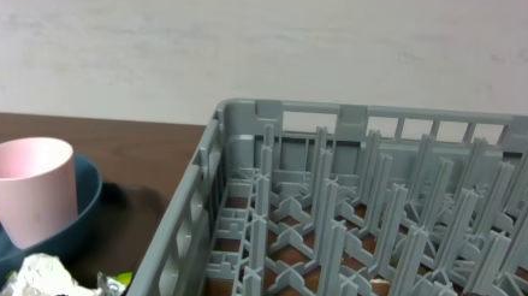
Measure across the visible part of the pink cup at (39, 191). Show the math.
Actual span: about 9.3 cm
Edges: (12, 139), (60, 231)
Span in the image = sqrt((60 - 12)^2 + (231 - 139)^2) = 104 px
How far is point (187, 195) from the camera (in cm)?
26.4
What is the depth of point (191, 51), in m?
0.552
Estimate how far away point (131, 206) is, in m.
0.417
